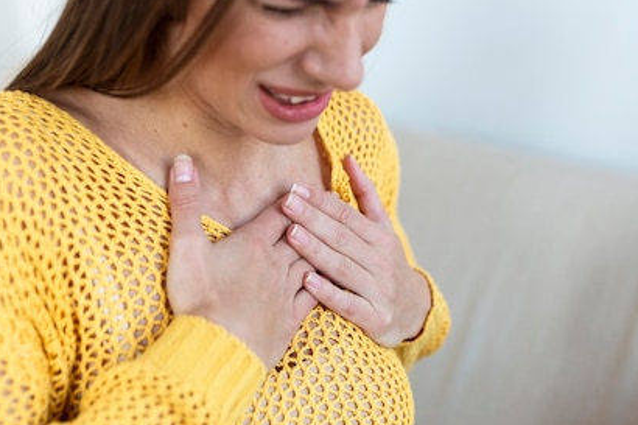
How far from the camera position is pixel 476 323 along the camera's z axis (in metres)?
1.41

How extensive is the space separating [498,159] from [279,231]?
0.73m

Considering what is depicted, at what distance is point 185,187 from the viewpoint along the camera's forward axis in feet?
2.63

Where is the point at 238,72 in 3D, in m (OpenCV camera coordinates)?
(-0.06, -0.11, 0.75)

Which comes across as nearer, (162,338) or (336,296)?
(162,338)

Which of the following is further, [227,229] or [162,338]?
[227,229]

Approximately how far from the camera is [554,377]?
4.29 feet

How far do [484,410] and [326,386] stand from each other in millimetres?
595

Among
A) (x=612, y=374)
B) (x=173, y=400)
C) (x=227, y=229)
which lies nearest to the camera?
(x=173, y=400)

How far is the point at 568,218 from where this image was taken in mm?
1369

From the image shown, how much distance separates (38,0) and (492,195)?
1483mm

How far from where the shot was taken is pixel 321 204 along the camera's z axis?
0.90 meters

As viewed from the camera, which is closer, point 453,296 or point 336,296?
point 336,296

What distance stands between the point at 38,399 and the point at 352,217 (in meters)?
0.36

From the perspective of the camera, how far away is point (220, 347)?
0.72 meters

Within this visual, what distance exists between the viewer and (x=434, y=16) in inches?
65.1

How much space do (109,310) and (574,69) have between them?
38.6 inches

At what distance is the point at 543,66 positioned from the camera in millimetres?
1516

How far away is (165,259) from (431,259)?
77 cm

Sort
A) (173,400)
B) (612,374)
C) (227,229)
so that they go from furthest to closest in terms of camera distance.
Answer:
(612,374), (227,229), (173,400)

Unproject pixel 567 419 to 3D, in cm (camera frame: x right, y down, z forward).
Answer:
(33, 28, 128)

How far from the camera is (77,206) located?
0.73m

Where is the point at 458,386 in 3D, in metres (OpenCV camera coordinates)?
(0.21, 0.26, 1.40)
